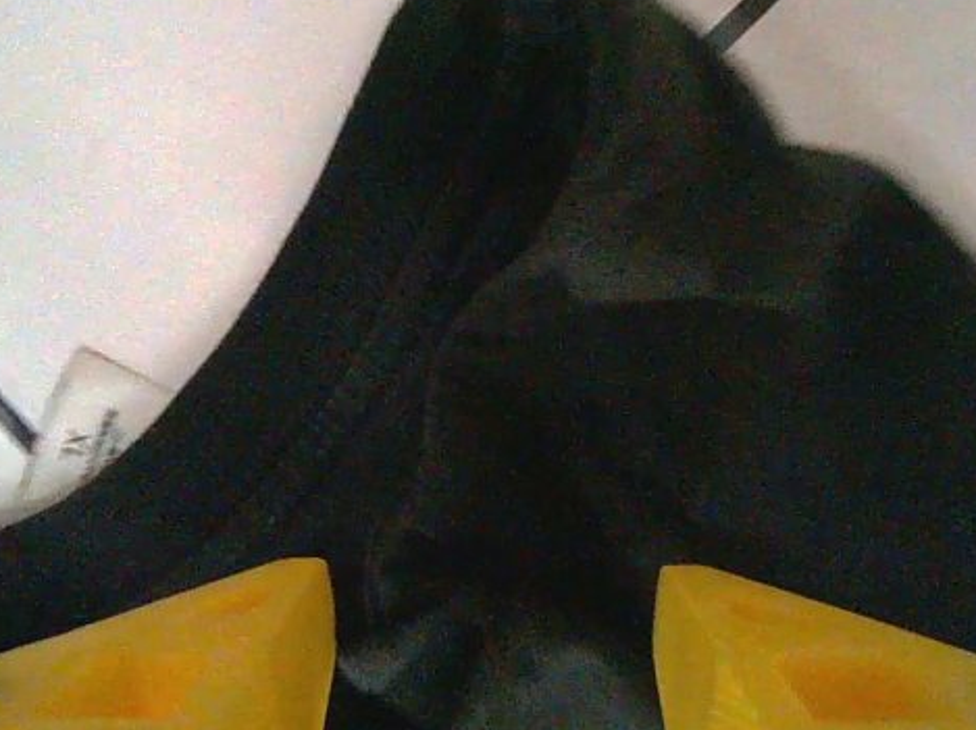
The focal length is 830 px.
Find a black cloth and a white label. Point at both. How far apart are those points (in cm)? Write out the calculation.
Black cloth: at (579, 335), depth ≈ 12.1 cm
White label: at (103, 404), depth ≈ 13.8 cm
Offset in the image plane ≈ 7.9 cm
Depth offset = 13.8 − 12.1 = 1.7 cm
Total distance = √(offset in the image plane² + depth offset²) = √(7.9² + 1.7²) = 8.1 cm
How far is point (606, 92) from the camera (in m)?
0.118
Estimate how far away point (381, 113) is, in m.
0.126
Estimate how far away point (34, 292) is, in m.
0.138
